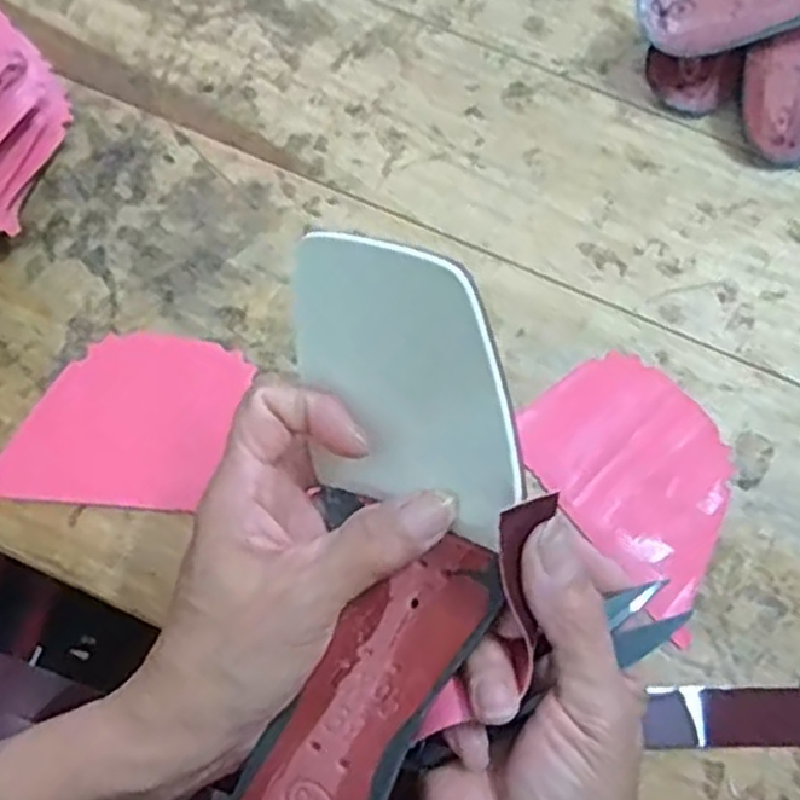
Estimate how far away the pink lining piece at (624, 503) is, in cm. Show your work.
Endpoints: (520, 410), (690, 612)
Real size ≈ 12.7 cm
Size in pixels = √((690 - 520)² + (612 - 410)²) = 264 px
Focal length ≈ 880 px
Distance from the camera = focal length · real size / size in pixels = 880 · 12.7 / 264 = 42.3 cm
